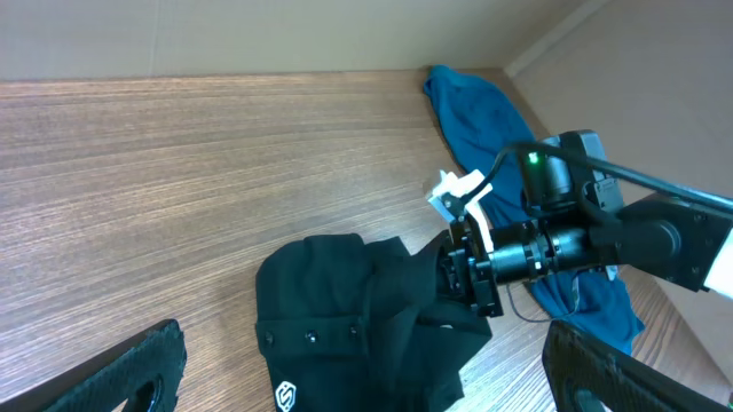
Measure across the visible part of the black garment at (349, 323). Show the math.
Actual size: about 22.5 cm
Endpoints: (257, 323), (487, 323)
Size in pixels = 487 - 257 = 230 px
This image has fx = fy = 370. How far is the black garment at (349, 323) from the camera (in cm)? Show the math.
Distance = focal length * actual size / size in pixels = 370 * 22.5 / 230 = 36.2 cm
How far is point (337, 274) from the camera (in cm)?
37.0
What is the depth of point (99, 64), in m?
0.38
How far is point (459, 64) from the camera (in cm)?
76.6
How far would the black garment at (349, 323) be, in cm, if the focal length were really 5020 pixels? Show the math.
Distance = focal length * actual size / size in pixels = 5020 * 22.5 / 230 = 491.1 cm
